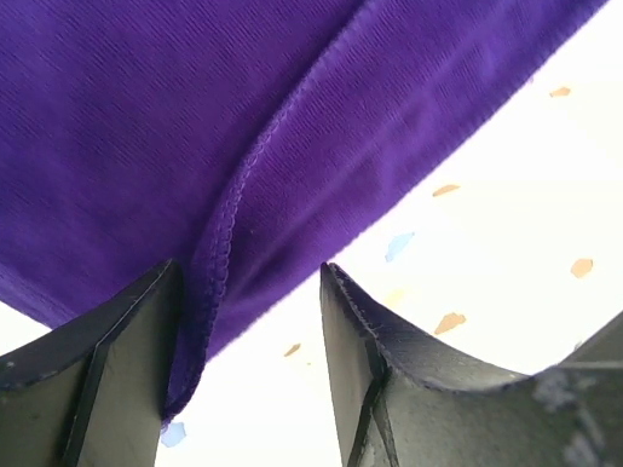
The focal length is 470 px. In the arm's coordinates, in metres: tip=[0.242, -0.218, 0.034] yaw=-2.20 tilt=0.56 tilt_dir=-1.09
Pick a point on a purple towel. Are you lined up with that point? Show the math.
Purple towel: pixel (134, 84)
Going straight down, the gripper lands at: (240, 252)
Offset right in the image ≈ -0.030 m
Offset up in the image ≈ 0.056 m
Image right, in the arm's axes = (cos(yaw), sin(yaw)) = (cos(-2.20), sin(-2.20)) = (-0.589, -0.808)
Image up, in the arm's axes = (-sin(yaw), cos(yaw)) = (0.808, -0.589)
Move = offset right * image right + offset up * image up = -0.030 * (-0.589, -0.808) + 0.056 * (0.808, -0.589) = (0.063, -0.009) m
Target = tip + move = (0.242, -0.218) + (0.063, -0.009) = (0.305, -0.227) m
Distance to move = sqrt(0.063^2 + (-0.009)^2) = 0.064 m
Lined up (within 0.02 m)? 0.064 >= 0.02, so no
